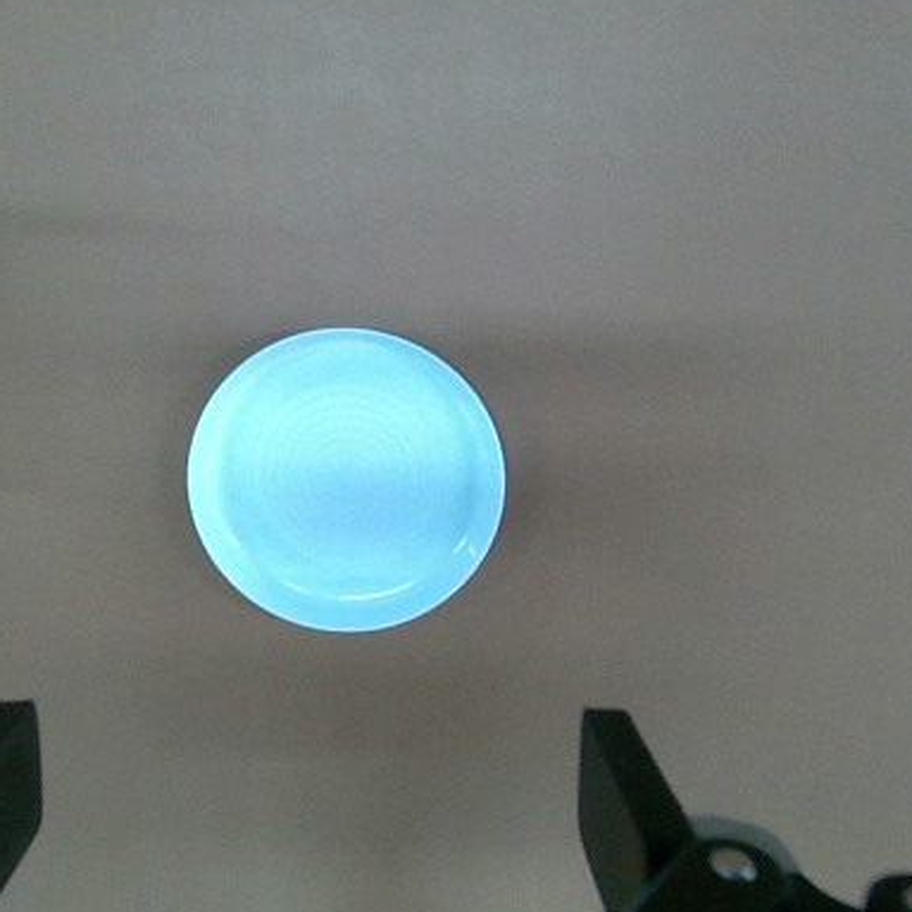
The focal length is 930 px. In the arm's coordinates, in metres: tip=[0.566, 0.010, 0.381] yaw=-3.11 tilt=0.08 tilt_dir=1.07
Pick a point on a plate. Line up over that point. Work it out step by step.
Plate: at (344, 453)
Spot straight below the gripper: (381, 377)
Offset right in the image ≈ -0.023 m
Offset up in the image ≈ -0.046 m
Image right, in the arm's axes = (cos(yaw), sin(yaw)) = (cos(-3.11), sin(-3.11)) = (-1.000, -0.032)
Image up, in the arm's axes = (-sin(yaw), cos(yaw)) = (0.032, -1.000)
Move = offset right · image right + offset up · image up = -0.023 · (-1.000, -0.032) + (-0.046) · (0.032, -1.000) = (0.022, 0.047) m
Goal = tip + move = (0.566, 0.010) + (0.022, 0.047) = (0.588, 0.057) m
Length of the move = √(0.022² + 0.047²) = 0.052 m
Lined up before the move (within 0.02 m)? 0.052 ≥ 0.02, so no
